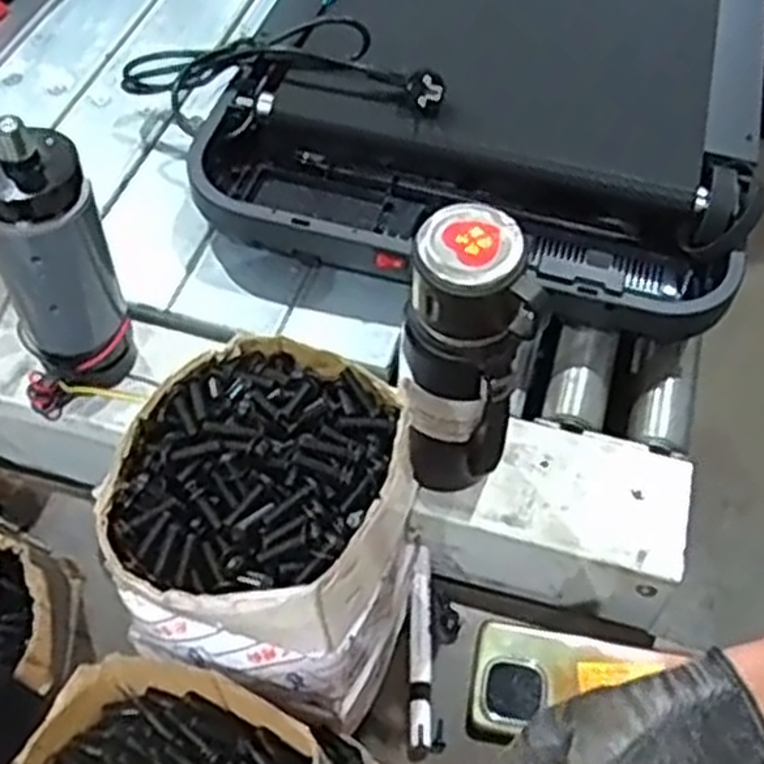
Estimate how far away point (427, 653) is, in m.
0.678
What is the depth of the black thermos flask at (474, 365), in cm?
62.6
